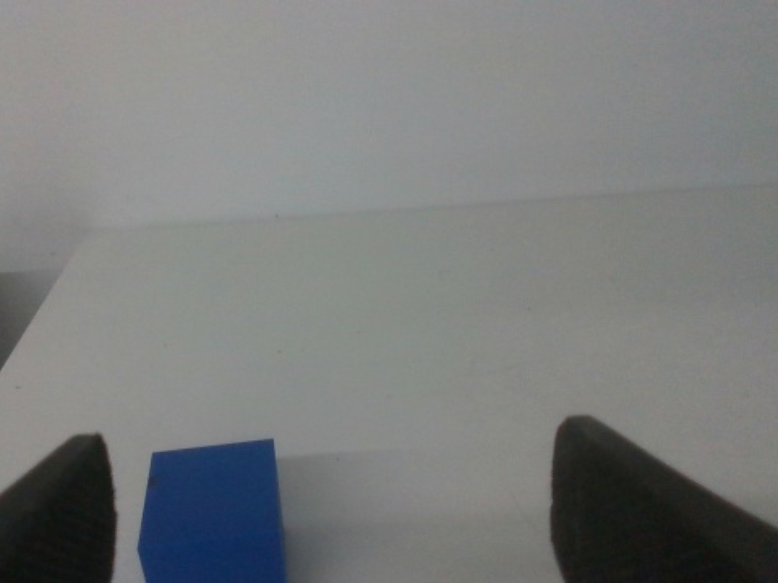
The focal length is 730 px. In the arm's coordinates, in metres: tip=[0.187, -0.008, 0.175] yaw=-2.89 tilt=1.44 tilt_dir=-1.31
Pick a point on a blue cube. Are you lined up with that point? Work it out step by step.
Blue cube: pixel (214, 510)
Spot straight below the gripper: below the image
Gap right in the image ≈ -0.048 m
Gap up in the image ≈ 0.116 m
Image right, in the arm's axes = (cos(yaw), sin(yaw)) = (cos(-2.89), sin(-2.89)) = (-0.969, -0.249)
Image up, in the arm's axes = (-sin(yaw), cos(yaw)) = (0.249, -0.969)
Move = gap right × image right + gap up × image up = -0.048 × (-0.969, -0.249) + 0.116 × (0.249, -0.969) = (0.075, -0.100) m
New position = tip + move = (0.187, -0.008) + (0.075, -0.100) = (0.262, -0.108) m
Length of the move = √(0.075² + (-0.100)²) = 0.125 m
Lined up (within 0.02 m)? 0.125 ≥ 0.02, so no
